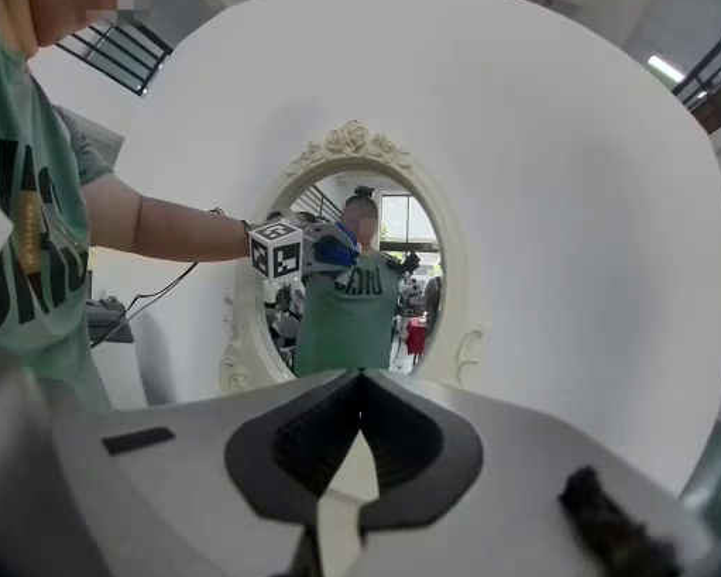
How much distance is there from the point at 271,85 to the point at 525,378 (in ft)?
3.50

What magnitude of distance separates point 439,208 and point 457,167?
0.10 metres

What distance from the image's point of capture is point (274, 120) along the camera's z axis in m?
0.48

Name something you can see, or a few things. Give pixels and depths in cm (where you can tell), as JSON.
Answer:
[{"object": "mirror", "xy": [392, 285]}, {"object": "cloth", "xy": [333, 251], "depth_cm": 41.8}]

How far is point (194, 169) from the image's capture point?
58.7 centimetres

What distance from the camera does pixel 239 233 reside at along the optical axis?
0.33 m

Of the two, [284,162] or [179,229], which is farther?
[284,162]

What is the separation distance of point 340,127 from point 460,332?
1.701 ft

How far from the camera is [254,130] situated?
1.658 ft

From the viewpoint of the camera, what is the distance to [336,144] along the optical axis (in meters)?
0.42

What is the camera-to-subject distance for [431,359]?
389 millimetres

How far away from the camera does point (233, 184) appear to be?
0.53 meters

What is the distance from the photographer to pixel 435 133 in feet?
1.22

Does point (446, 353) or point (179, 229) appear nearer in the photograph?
point (179, 229)

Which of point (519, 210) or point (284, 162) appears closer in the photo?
point (519, 210)

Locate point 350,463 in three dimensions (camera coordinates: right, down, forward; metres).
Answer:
(-0.021, 0.387, 0.408)

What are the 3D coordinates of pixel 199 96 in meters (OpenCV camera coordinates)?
(-0.768, -0.880, 0.620)

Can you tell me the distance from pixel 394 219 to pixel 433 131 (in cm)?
21.5
